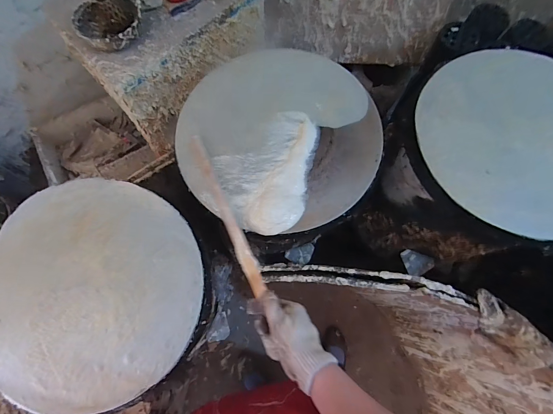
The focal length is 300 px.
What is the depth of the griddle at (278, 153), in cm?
55.8
